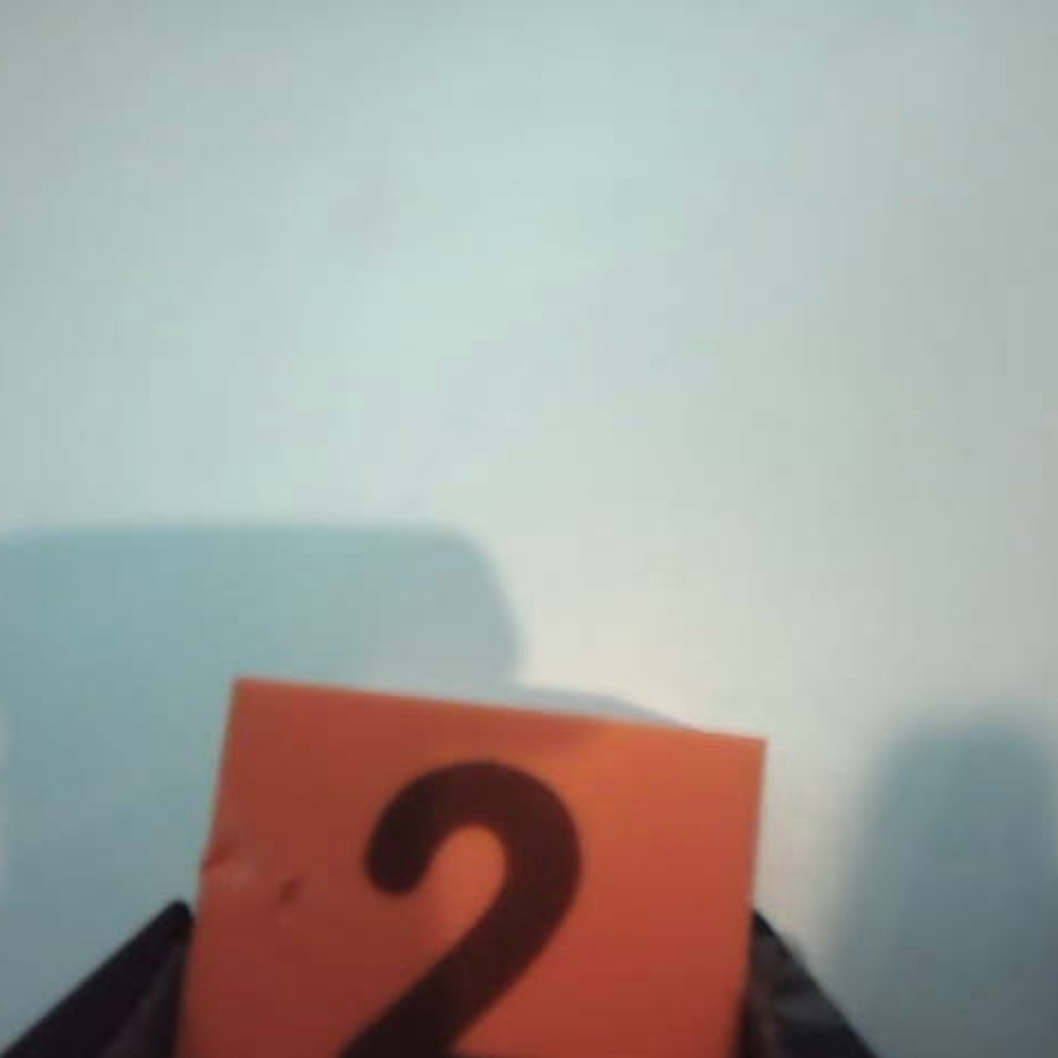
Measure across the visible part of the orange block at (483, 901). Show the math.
True size: about 4.9 cm
Edge pixels: (202, 873), (746, 928)
Size in the image = sqrt((746 - 202)^2 + (928 - 873)^2) = 547 px
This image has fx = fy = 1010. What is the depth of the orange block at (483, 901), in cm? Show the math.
Depth = focal length * true size / size in the image = 1010 * 4.9 / 547 = 9.0 cm
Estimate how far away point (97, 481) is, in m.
0.149
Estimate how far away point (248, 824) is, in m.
0.092
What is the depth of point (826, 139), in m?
0.161
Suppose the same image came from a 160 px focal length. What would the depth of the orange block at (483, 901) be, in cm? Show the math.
Depth = focal length * true size / size in the image = 160 * 4.9 / 547 = 1.4 cm
